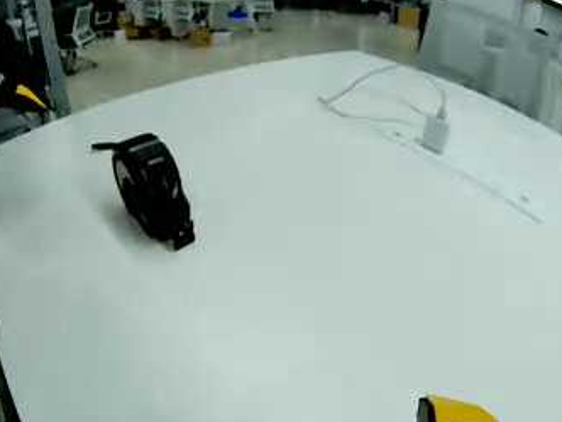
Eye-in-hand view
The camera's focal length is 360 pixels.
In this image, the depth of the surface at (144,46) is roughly 377.9 centimeters.
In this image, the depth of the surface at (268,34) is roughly 412.1 centimeters.
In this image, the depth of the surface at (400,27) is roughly 495.0 centimeters.
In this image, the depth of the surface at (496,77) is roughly 93.5 centimeters.
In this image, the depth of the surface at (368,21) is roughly 505.4 centimeters.
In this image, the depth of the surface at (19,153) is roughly 45.6 centimeters.
